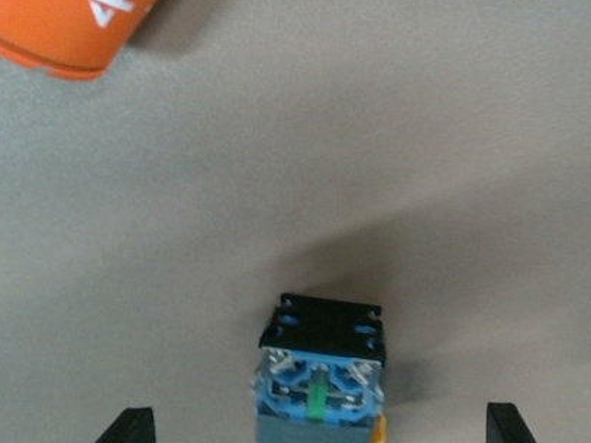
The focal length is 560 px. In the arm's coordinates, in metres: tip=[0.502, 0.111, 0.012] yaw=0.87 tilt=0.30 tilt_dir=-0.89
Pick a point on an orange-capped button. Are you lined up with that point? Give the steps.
Orange-capped button: at (319, 382)
Spot straight below the gripper: (324, 418)
Error right in the image ≈ 0.000 m
Error up in the image ≈ 0.016 m
Image right, in the arm's axes = (cos(yaw), sin(yaw)) = (cos(0.87), sin(0.87)) = (0.645, 0.764)
Image up, in the arm's axes = (-sin(yaw), cos(yaw)) = (-0.764, 0.645)
Move = error right × image right + error up × image up = 0.000 × (0.645, 0.764) + 0.016 × (-0.764, 0.645) = (-0.012, 0.010) m
Goal = tip + move = (0.502, 0.111) + (-0.012, 0.010) = (0.490, 0.121) m
Distance to move = √((-0.012)² + 0.010²) = 0.016 m
Lined up (within 0.02 m)? 0.016 < 0.02, so yes
